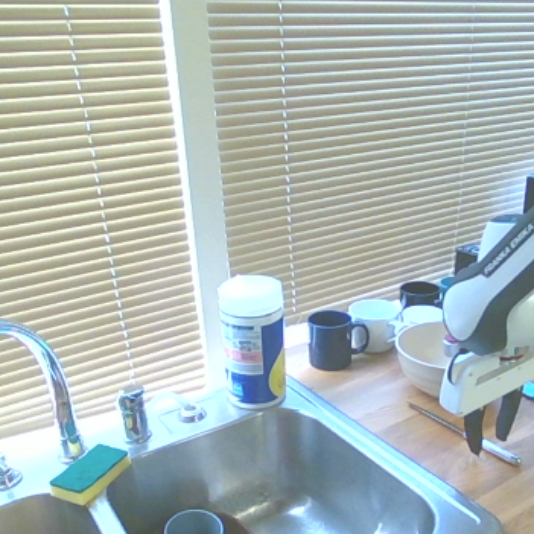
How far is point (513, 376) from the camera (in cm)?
83.3
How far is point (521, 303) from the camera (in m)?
0.607
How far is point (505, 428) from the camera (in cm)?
89.8
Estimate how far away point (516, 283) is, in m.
0.584
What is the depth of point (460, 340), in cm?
67.1
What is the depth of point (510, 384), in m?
0.835
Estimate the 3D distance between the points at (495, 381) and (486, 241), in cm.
19.5
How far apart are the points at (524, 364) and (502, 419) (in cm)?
10.5
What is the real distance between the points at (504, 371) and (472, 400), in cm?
6.7
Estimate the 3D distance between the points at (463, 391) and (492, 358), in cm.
6.1
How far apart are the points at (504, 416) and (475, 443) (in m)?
0.078
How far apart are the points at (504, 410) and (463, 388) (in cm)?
15.7
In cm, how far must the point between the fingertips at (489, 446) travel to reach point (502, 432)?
3.3
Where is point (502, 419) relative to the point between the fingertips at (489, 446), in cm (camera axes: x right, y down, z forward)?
2.2, -4.0, 0.4
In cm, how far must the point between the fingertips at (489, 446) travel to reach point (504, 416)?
5.1
